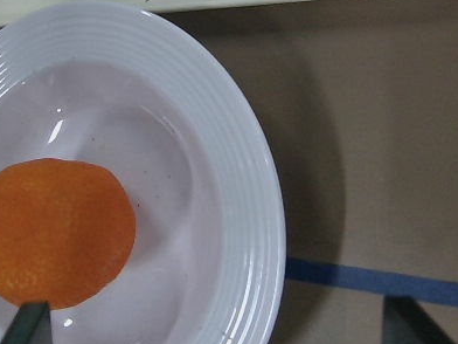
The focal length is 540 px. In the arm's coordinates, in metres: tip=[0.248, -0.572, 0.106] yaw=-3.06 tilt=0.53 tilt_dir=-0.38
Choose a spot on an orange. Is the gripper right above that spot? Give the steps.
Orange: at (55, 225)
Going straight down, the gripper lands at: (281, 272)
Offset right in the image ≈ -0.086 m
Offset up in the image ≈ 0.020 m
Image right, in the arm's axes = (cos(yaw), sin(yaw)) = (cos(-3.06), sin(-3.06)) = (-0.997, -0.082)
Image up, in the arm's axes = (-sin(yaw), cos(yaw)) = (0.082, -0.997)
Move = offset right × image right + offset up × image up = -0.086 × (-0.997, -0.082) + 0.020 × (0.082, -0.997) = (0.087, -0.013) m
Target = tip + move = (0.248, -0.572) + (0.087, -0.013) = (0.335, -0.585) m
Length of the move = √(0.087² + (-0.013)²) = 0.088 m
Lined up (within 0.02 m)? 0.088 ≥ 0.02, so no
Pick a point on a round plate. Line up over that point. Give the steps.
Round plate: at (96, 82)
Going straight down, the gripper lands at: (281, 272)
Offset right in the image ≈ -0.096 m
Offset up in the image ≈ 0.089 m
Image right, in the arm's axes = (cos(yaw), sin(yaw)) = (cos(-3.06), sin(-3.06)) = (-0.997, -0.082)
Image up, in the arm's axes = (-sin(yaw), cos(yaw)) = (0.082, -0.997)
Move = offset right × image right + offset up × image up = -0.096 × (-0.997, -0.082) + 0.089 × (0.082, -0.997) = (0.103, -0.081) m
Target = tip + move = (0.248, -0.572) + (0.103, -0.081) = (0.351, -0.653) m
Length of the move = √(0.103² + (-0.081)²) = 0.131 m
Already lined up (within 0.02 m)? 0.131 ≥ 0.02, so no
